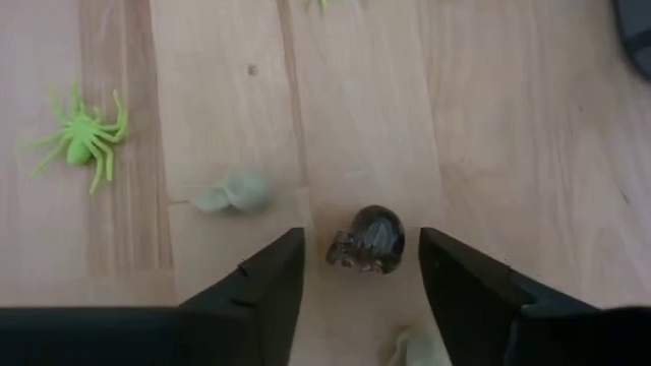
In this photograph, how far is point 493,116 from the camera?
0.122 m

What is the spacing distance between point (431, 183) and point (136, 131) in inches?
4.05

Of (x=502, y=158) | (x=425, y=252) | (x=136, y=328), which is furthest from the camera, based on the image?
(x=502, y=158)

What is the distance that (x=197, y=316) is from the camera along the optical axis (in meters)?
0.039

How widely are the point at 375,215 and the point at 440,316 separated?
34 millimetres

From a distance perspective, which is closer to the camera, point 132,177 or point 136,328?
point 136,328

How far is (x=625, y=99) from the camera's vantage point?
0.127m

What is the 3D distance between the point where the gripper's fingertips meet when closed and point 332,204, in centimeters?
1.5

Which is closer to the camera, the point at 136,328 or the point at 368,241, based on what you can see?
the point at 136,328

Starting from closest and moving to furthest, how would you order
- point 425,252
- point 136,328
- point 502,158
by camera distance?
point 136,328
point 425,252
point 502,158

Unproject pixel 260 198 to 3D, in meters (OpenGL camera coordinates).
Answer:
(-0.022, -0.005, -0.111)

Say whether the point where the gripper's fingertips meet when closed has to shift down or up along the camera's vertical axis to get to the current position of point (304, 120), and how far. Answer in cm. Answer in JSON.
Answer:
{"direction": "up", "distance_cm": 4.1}

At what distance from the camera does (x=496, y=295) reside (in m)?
0.063

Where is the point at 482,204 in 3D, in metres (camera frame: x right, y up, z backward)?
(0.056, -0.008, -0.119)

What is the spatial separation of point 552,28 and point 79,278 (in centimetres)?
19.1

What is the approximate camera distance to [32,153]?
0.349 feet

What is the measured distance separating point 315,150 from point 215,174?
0.115 ft

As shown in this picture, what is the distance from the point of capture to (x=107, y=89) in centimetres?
11.0

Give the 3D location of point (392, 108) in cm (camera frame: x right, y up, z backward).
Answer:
(2.3, 2.7, -11.8)

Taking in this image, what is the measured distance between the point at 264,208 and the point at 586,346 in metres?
0.089

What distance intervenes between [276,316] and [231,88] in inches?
3.05

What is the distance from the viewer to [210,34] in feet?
0.373

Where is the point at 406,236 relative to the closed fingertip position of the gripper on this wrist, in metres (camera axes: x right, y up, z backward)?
(0.017, 0.000, -0.007)

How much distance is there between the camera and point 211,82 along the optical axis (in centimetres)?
11.3

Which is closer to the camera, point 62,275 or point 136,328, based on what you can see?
point 136,328

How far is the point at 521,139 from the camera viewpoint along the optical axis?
0.122 meters

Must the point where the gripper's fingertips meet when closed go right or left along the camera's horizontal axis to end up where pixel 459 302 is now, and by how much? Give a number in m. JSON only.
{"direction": "right", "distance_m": 0.021}
